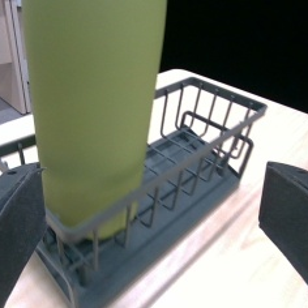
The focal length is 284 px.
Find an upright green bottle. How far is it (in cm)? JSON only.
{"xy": [93, 111], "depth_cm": 13.7}
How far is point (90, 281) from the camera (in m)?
0.207
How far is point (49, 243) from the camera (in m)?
0.214
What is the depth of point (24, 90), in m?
1.654
